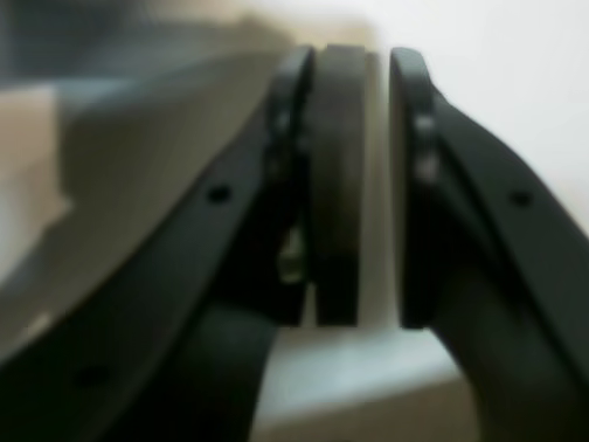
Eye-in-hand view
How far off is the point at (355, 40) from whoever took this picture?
Roughly 12.5 cm
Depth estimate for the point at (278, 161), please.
Roughly 8.8 cm
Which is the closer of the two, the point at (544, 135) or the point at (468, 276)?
The point at (468, 276)
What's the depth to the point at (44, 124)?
Roughly 11.8 cm
